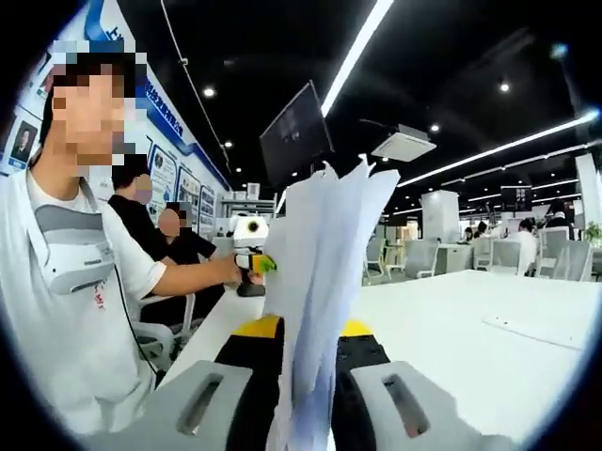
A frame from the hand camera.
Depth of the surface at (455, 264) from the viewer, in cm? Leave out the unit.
264.4

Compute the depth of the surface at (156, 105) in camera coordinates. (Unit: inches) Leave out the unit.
55.4

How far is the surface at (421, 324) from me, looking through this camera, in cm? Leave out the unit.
32.3

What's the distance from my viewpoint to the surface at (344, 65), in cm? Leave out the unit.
142.1

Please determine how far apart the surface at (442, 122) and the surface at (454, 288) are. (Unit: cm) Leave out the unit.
335.0

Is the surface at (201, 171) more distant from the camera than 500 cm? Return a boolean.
False

